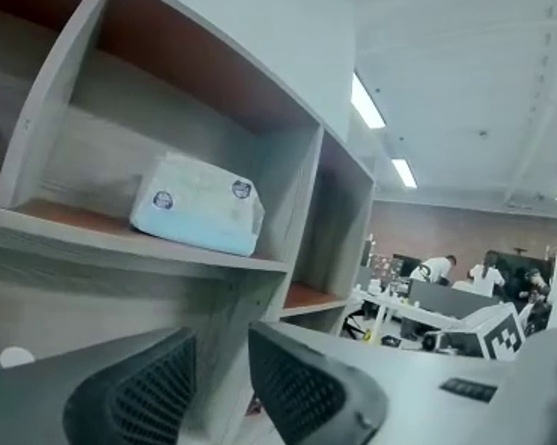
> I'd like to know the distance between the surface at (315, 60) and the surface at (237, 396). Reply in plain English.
751 mm
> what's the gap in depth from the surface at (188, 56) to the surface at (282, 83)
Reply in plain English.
Depth difference is 46 mm.
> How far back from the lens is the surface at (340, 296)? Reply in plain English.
Depth: 511 mm.
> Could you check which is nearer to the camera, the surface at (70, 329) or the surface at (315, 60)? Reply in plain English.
The nearer one is the surface at (70, 329).
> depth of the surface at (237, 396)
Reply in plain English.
Somewhere near 306 mm.
